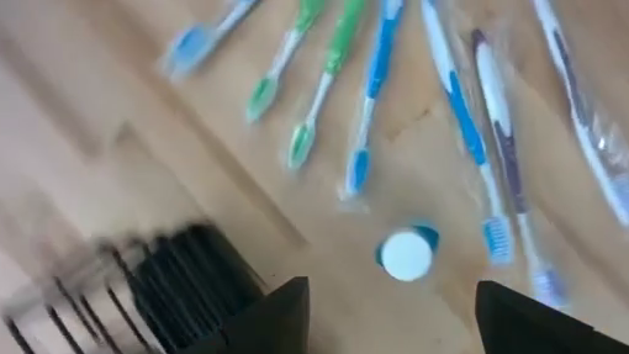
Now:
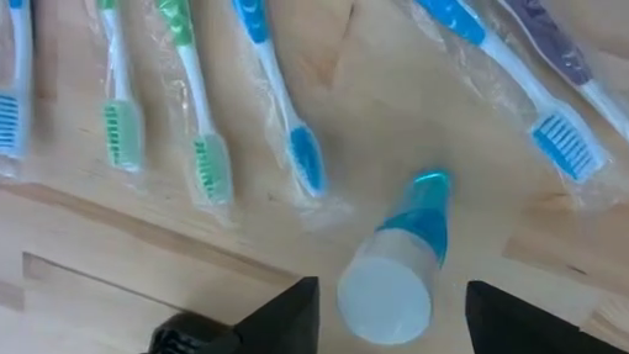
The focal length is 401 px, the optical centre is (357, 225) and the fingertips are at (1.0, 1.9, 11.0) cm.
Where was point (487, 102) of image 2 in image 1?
[469, 196]
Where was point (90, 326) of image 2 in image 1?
[133, 197]
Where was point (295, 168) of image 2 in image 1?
[350, 171]
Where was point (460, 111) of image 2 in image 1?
[454, 193]
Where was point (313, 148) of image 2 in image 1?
[366, 167]
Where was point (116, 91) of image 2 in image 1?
[272, 72]
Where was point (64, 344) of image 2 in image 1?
[103, 200]
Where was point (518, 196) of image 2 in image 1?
[459, 256]
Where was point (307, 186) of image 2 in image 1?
[350, 185]
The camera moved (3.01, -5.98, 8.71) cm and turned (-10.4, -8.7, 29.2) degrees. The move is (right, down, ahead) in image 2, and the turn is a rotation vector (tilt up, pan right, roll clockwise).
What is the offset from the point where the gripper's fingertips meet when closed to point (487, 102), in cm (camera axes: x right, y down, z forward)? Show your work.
In image 1: (469, 196)
Lens distortion: small
Without the rotation = (469, 196) rotated by (10.4, 8.7, -29.2) degrees = (491, 47)
Disparity in y = 47 − 102 = -55 px
Pixels from centre = 47 − 225 = -178 px
Depth = (focal length × move down − pixels from centre × move ahead) ÷ disparity = (401 × (-5.98) − (-178) × 8.71) ÷ (-55) = (-2397.98 − (-1550.38)) ÷ (-55) = -847.6 ÷ (-55) = 15.4 cm
Right of the camera = (x − centre x) × depth ÷ focal length = (487 − 357) × 15.4 ÷ 401 = 5.0 cm
Down from the camera = (y − centre y) × depth ÷ focal length = (102 − 225) × 15.4 ÷ 401 = -4.7 cm
Offset = (right, down, depth) − fingertips = (5.0, -4.7, 15.4) − (1.0, 1.9, 11.0) = (4.0, -6.6, 4.4) cm
Would closing now pinch that exact spot? no
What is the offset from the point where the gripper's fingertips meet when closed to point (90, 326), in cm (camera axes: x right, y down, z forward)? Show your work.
In image 1: (133, 197)
Lens distortion: small
Without the rotation = (133, 197) rotated by (10.4, 8.7, -29.2) degrees = (200, 222)
Disparity in x = 200 − 90 = 110 px
Pixels from centre = 200 − 357 = -157 px
Depth = (focal length × move right − pixels from centre × move ahead) ÷ disparity = (401 × 3.01 − (-157) × 8.71) ÷ 110 = (1207.01 − (-1367.47)) ÷ 110 = 2574.48 ÷ 110 = 23.4 cm
Right of the camera ≈ -15.8 cm
Down from the camera ≈ 6.0 cm
Offset = (right, down, depth) − fingertips = (-15.8, 6.0, 23.4) − (1.0, 1.9, 11.0) = (-16.8, 4.1, 12.4) cm
Would closing now pinch that exact spot? no
